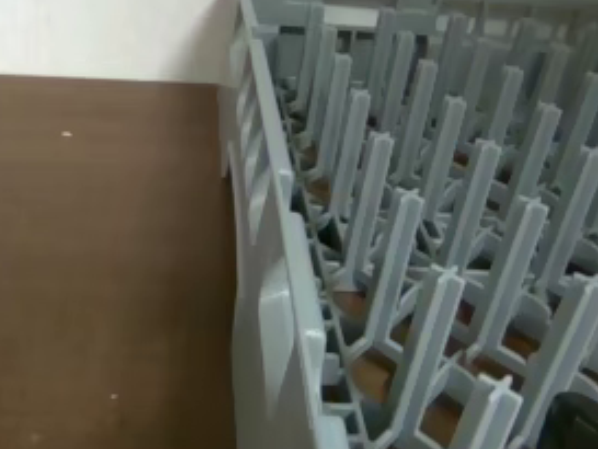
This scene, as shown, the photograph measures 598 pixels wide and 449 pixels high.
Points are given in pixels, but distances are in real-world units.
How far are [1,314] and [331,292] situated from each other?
0.562 feet

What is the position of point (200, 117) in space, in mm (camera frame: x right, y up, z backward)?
(-80, 86, -561)

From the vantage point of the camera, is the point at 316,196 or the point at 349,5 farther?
the point at 349,5

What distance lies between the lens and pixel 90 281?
376 mm

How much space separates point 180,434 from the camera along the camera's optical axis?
0.306 meters

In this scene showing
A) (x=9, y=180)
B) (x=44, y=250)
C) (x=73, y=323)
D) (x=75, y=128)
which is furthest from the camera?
(x=75, y=128)

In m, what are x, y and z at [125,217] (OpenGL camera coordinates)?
(-0.107, 0.004, -0.430)

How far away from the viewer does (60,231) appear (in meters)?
0.409

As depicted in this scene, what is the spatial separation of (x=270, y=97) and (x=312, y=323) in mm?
158

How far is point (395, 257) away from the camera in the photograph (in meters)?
0.328

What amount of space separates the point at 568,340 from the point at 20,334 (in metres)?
0.240

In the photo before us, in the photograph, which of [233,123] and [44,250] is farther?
[233,123]

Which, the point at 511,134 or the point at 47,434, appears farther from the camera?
the point at 511,134

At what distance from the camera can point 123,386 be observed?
322 millimetres

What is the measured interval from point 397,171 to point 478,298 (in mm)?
130

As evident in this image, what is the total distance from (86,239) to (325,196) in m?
0.155

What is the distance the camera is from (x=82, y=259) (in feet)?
1.283

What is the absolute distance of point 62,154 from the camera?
1.579ft

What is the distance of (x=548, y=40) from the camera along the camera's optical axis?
62.1cm

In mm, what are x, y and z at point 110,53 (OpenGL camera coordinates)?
(-161, 146, -583)

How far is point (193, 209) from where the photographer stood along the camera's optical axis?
17.74 inches

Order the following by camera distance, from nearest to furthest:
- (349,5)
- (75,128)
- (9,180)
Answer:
(9,180)
(75,128)
(349,5)

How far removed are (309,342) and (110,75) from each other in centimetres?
44.8
